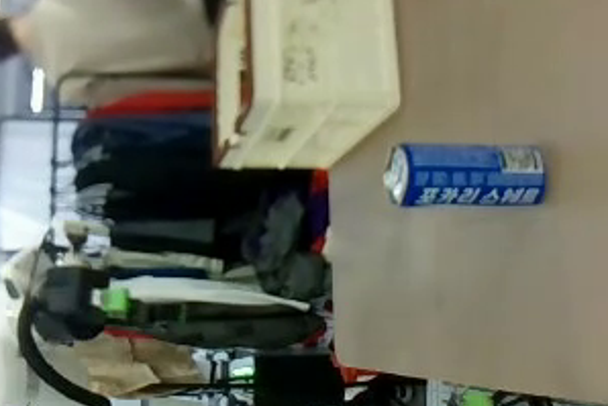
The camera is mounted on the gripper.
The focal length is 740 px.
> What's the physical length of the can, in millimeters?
137
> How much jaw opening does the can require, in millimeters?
51
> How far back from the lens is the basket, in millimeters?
914
